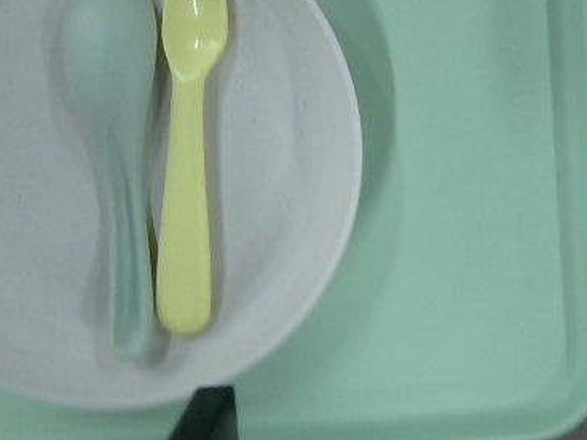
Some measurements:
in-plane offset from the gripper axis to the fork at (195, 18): Left 93 millimetres / up 88 millimetres.
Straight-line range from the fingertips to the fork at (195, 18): 185 millimetres.
